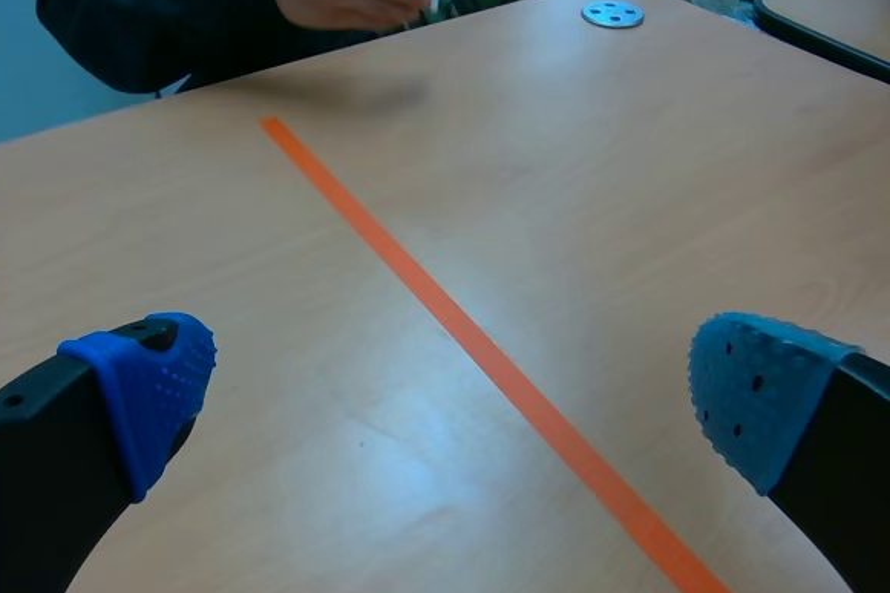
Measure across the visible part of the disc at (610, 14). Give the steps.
Physical size ≈ 7.2 cm
Endpoints: (581, 14), (644, 14)
Size in pixels = 644 - 581 = 63 px
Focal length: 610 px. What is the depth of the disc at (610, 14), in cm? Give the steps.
Distance from the camera = focal length * physical size / size in pixels = 610 * 7.2 / 63 = 69.7 cm
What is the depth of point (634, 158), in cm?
50.6
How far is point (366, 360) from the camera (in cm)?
37.6
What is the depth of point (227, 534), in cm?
30.6
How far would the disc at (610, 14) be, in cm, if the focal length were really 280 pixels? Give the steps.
Distance from the camera = focal length * physical size / size in pixels = 280 * 7.2 / 63 = 32.0 cm
